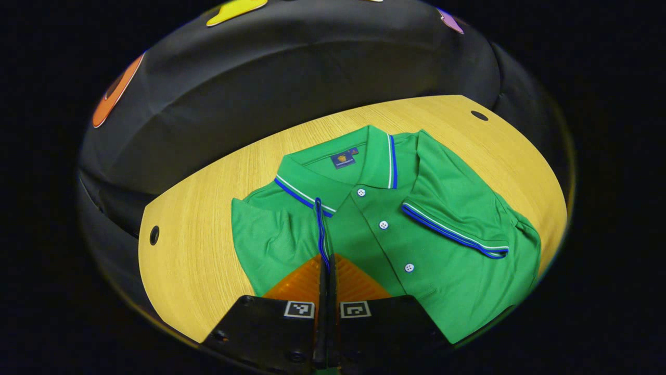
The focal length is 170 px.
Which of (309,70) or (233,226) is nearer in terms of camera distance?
(233,226)

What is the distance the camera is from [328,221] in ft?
0.550

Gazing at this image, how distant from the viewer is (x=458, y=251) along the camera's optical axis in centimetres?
11.3

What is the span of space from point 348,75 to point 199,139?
12.46 inches

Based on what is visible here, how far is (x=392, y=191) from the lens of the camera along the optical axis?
0.570 feet

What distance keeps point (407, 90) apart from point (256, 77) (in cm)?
32.7

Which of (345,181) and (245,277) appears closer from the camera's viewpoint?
(245,277)

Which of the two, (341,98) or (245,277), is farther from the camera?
(341,98)

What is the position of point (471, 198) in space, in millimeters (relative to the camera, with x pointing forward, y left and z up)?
(133, -153, -9)

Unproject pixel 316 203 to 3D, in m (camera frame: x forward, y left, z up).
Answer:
(0.178, 0.016, -0.014)

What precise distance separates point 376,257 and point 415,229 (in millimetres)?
48

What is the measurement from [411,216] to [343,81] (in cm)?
28.6

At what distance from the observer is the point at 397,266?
0.122 m

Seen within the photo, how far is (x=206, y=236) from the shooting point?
0.176 m

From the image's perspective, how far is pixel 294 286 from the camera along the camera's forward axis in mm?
89

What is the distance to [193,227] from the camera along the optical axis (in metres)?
0.188

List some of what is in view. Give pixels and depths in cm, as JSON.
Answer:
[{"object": "wooden worktop", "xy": [208, 218], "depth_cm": 19.5}, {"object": "green polo shirt", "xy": [442, 281], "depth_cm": 10.0}]

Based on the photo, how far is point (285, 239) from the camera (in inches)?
6.26
